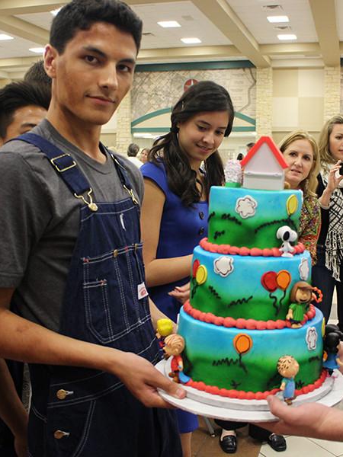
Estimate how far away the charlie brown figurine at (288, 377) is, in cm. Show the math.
Edges: (288, 355), (288, 404)
True size ~ 14.0 cm
Size in the image = 404 - 355 = 49 px
Focal length ~ 500 px
Distance from the camera = focal length * true size / size in the image = 500 * 14.0 / 49 = 142.9 cm
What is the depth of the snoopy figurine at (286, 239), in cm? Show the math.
Edges: (286, 225), (286, 256)
True size ~ 9.9 cm
Size in the image = 256 - 225 = 31 px
Distance from the camera = focal length * true size / size in the image = 500 * 9.9 / 31 = 159.7 cm
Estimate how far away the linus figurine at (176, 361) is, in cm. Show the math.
Edges: (173, 333), (179, 383)
True size ~ 15.6 cm
Size in the image = sqrt((179 - 173)**2 + (383 - 333)**2) = 50 px
Distance from the camera = focal length * true size / size in the image = 500 * 15.6 / 50 = 156.0 cm
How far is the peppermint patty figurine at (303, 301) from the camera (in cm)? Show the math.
Edges: (311, 285), (286, 321)
True size ~ 13.6 cm
Size in the image = sqrt((311 - 286)**2 + (321 - 285)**2) = 44 px
Distance from the camera = focal length * true size / size in the image = 500 * 13.6 / 44 = 154.5 cm
